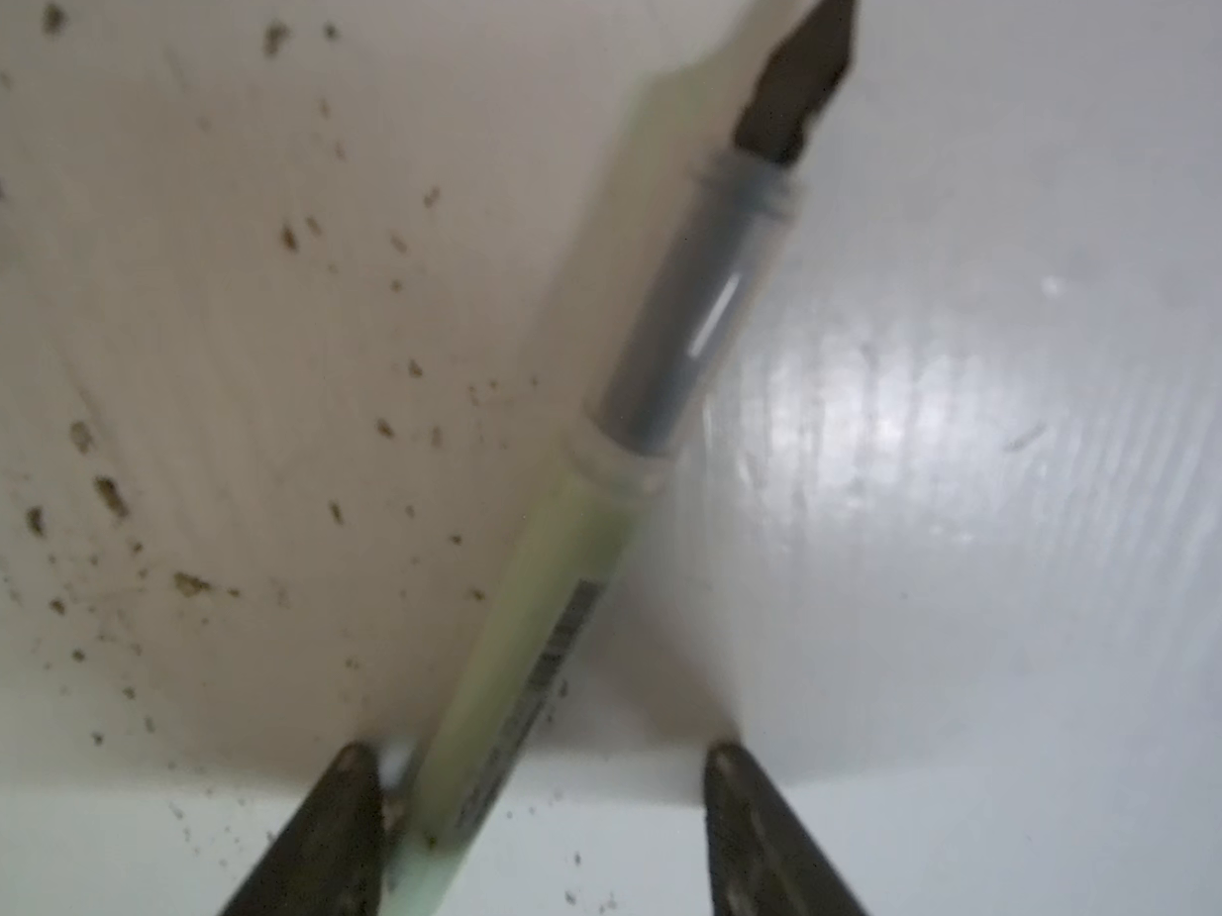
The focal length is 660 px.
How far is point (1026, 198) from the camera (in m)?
0.060
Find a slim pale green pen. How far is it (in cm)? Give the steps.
Pixel: (618, 457)
Opposite edges: (579, 422), (670, 467)
Size in pixels = √((670 - 579)² + (467 - 422)²) = 102 px
Real size ≈ 1.1 cm
Distance = focal length · real size / size in pixels = 660 · 1.1 / 102 = 7.1 cm
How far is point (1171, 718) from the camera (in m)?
0.087
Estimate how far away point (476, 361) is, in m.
0.069
